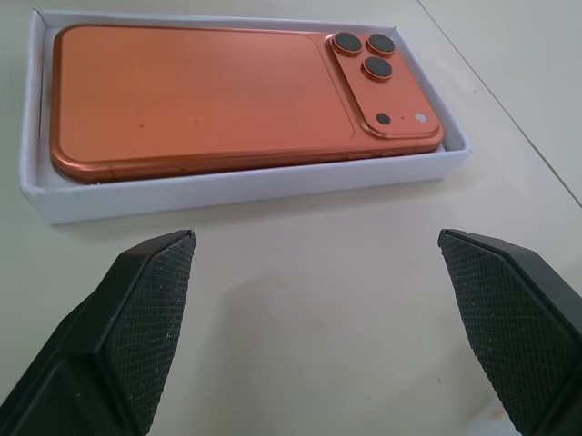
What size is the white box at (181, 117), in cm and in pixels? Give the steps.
Physical span ~ 18.5 cm
Endpoints: (24, 117), (454, 117)
Span in the image = 454 - 24 = 430 px
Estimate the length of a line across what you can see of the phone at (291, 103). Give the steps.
Physical span ~ 16.7 cm
Endpoints: (51, 103), (429, 103)
Span in the image = 429 - 51 = 378 px
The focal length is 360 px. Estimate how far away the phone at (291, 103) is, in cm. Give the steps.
Distance from the camera = focal length * physical span / span in the image = 360 * 16.7 / 378 = 15.9 cm
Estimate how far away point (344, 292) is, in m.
0.133
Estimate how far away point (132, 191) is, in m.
0.121
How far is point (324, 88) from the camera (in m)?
0.171
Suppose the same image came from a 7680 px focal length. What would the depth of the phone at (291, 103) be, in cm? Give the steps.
Distance from the camera = focal length * physical span / span in the image = 7680 * 16.7 / 378 = 339.3 cm
